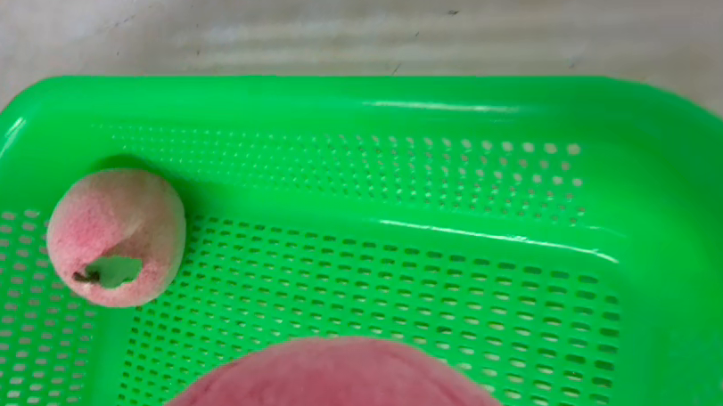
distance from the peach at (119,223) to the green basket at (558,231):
21.9 centimeters
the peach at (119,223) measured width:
7.2 centimeters
